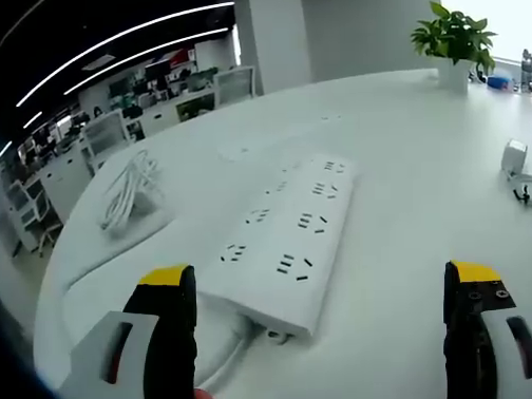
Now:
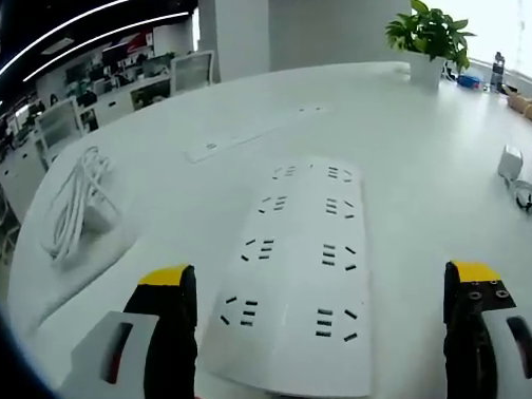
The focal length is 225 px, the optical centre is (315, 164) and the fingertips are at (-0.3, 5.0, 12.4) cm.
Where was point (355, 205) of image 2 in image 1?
[339, 189]
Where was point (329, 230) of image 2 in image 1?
[311, 205]
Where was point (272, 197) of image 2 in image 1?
[277, 183]
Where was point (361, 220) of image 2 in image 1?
[344, 203]
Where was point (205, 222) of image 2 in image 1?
[228, 204]
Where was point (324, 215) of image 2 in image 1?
[310, 195]
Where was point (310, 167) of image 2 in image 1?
[311, 161]
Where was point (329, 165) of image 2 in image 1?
[328, 160]
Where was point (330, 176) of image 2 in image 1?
[326, 168]
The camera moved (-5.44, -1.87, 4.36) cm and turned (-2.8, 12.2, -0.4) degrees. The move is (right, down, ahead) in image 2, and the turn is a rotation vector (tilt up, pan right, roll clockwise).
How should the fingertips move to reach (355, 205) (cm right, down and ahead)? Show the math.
In image 1: (339, 189)
Lens distortion: small
Corrected for the turn = (339, 189) rotated by (2.8, -12.2, 0.4) degrees = (291, 178)
Parallax in x = 291 - 355 = -64 px
Pixels from centre = 291 - 315 = -24 px
Depth = (focal length * move right - pixels from centre * move ahead) / parallax = (225 * (-5.44) - (-24) * 4.36) / (-64) = (-1224 - (-104.64)) / (-64) = -1119.36 / (-64) = 17.5 cm
Right of the camera = (x - centre x) * depth / focal length = (355 - 315) * 17.5 / 225 = 3.1 cm
Down from the camera = (y - centre y) * depth / focal length = (205 - 164) * 17.5 / 225 = 3.2 cm
From the fingertips = (right, down, depth) - fingertips = (3.1, 3.2, 17.5) - (-0.3, 5.0, 12.4) = (3.4, -1.8, 5.1) cm
Between the fingers? no
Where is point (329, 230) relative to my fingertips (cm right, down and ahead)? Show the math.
In image 1: (311, 205)
Lens distortion: small
Corrected for the turn = (311, 205) rotated by (2.8, -12.2, 0.4) degrees = (262, 194)
Parallax in x = 262 - 329 = -67 px
Pixels from centre = 262 - 315 = -53 px
Depth = (focal length * move right - pixels from centre * move ahead) / parallax = (225 * (-5.44) - (-53) * 4.36) / (-67) = (-1224 - (-231.08)) / (-67) = -992.92 / (-67) = 14.8 cm
Right of the camera ≈ 1.0 cm
Down from the camera ≈ 4.5 cm
From the fingertips = (right, down, depth) - fingertips = (1.0, 4.5, 14.8) - (-0.3, 5.0, 12.4) = (1.3, -0.5, 2.4) cm
Between the fingers? no
